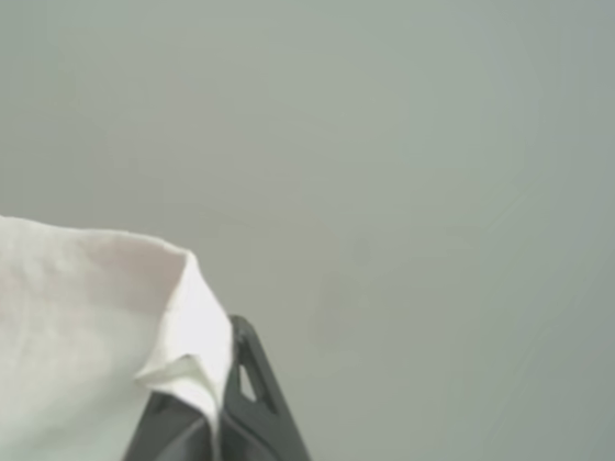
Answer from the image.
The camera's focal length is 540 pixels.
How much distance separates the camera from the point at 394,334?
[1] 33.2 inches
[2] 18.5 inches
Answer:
2
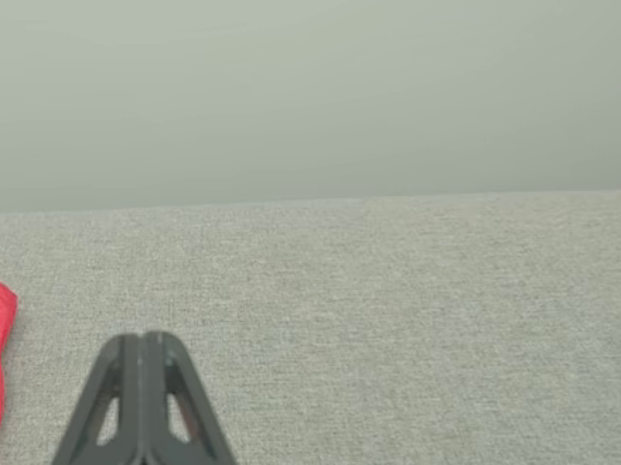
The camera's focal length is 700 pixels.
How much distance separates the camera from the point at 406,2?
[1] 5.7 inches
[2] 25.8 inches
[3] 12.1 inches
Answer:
2
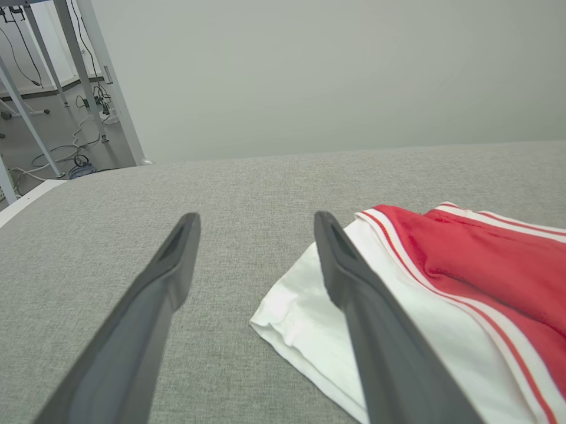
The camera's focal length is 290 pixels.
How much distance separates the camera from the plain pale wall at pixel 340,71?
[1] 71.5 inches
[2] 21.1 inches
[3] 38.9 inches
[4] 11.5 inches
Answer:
2
